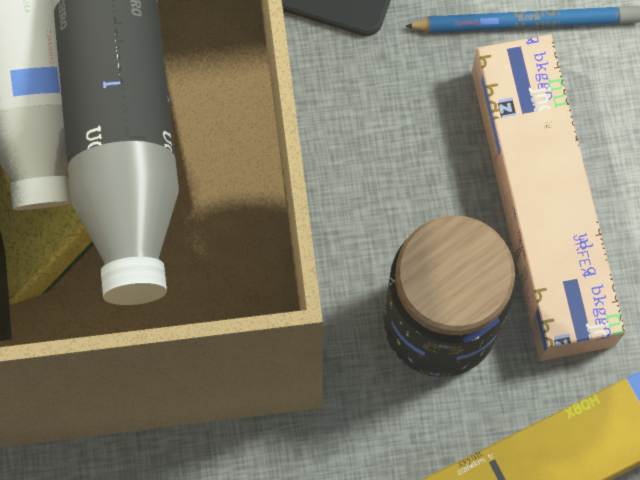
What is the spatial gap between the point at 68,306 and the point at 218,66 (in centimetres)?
17.0

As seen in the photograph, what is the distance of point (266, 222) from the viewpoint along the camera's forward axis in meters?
1.019

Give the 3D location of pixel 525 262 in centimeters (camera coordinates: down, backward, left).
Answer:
(1.3, -98.3, -11.6)

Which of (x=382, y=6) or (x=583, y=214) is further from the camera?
(x=382, y=6)

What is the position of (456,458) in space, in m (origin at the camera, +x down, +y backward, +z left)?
(0.123, -0.985, -0.077)

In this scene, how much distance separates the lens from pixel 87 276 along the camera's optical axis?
101.1cm

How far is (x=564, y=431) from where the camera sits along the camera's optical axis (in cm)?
95.1

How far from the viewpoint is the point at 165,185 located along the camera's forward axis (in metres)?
0.828

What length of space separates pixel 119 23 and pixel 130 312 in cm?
21.7

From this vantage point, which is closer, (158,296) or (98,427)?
(158,296)

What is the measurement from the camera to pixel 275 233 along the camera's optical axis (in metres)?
1.018

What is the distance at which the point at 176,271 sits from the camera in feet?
3.319

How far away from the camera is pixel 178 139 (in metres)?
1.033

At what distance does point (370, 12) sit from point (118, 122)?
268mm

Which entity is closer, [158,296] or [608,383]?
[158,296]

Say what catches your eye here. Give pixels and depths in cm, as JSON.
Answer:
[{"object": "box", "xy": [546, 198], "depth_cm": 98.5}, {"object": "pen", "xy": [528, 19], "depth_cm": 104.6}]

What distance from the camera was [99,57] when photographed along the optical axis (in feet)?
2.752

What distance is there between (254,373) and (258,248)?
0.507ft
